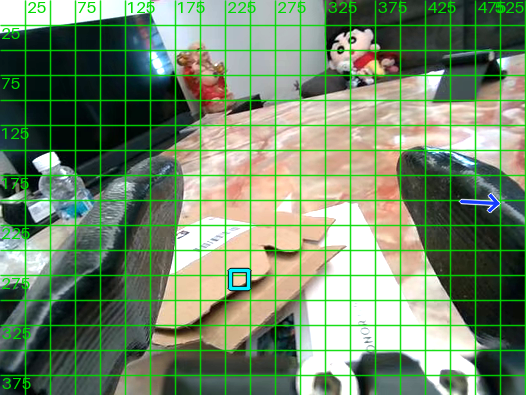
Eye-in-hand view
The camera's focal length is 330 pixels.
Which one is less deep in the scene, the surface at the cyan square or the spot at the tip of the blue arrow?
the spot at the tip of the blue arrow

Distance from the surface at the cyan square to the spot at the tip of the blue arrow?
17.8cm

